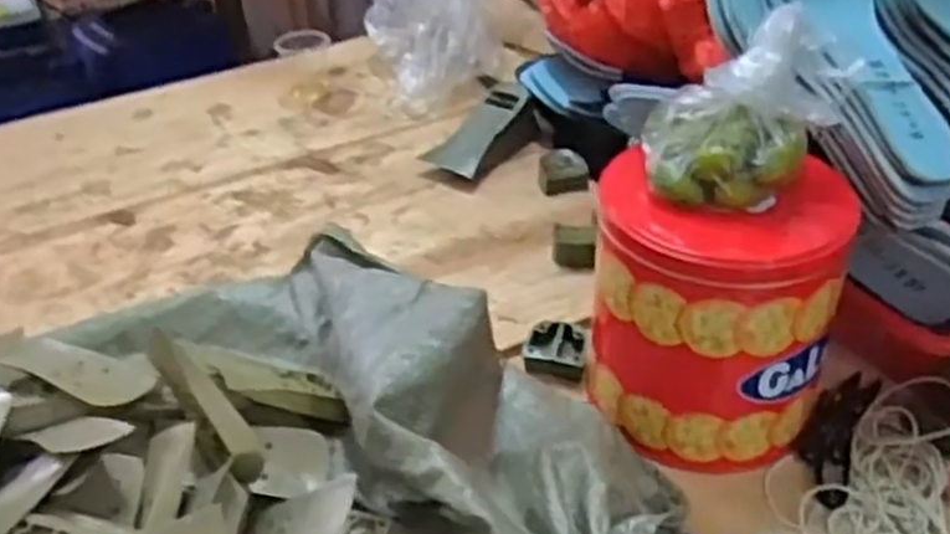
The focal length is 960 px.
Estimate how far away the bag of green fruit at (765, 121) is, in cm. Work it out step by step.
Edges: (818, 28), (663, 199)
Real size ≈ 13.5 cm
Apparent size = √((818 − 663)² + (199 − 28)²) = 231 px
Depth = focal length × real size / apparent size = 960 × 13.5 / 231 = 56.1 cm
